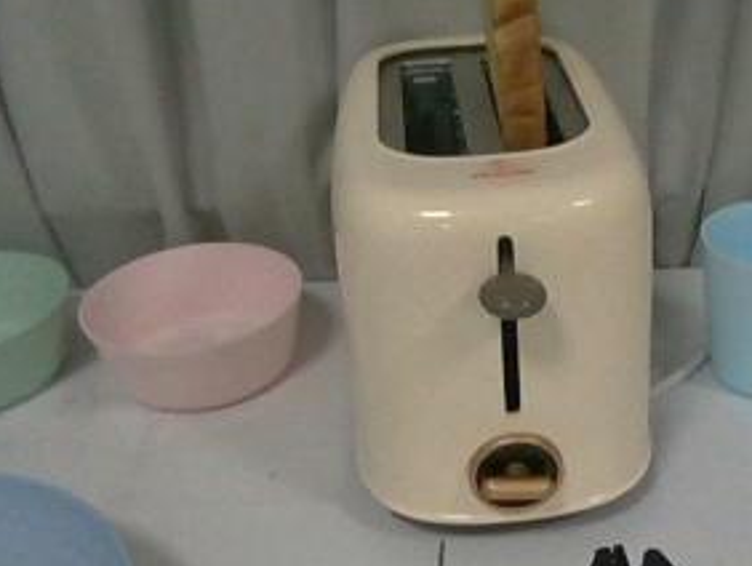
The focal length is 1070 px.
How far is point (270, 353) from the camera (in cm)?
56.0
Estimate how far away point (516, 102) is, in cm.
44.9
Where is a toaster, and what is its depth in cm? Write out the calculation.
Pixel: (494, 270)
Edges: (343, 289), (649, 271)
Span in the image = sqrt((649 - 343)^2 + (289 - 271)^2) = 307 px
Actual span ≈ 12.3 cm
Depth = focal length * actual span / span in the image = 1070 * 12.3 / 307 = 42.9 cm
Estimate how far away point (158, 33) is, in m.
0.558
